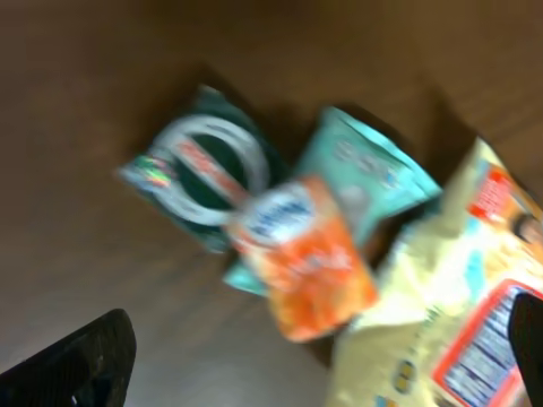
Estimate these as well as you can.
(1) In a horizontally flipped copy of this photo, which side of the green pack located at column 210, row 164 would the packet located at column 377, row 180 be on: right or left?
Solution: left
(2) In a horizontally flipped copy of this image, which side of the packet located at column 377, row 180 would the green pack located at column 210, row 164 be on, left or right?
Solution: right
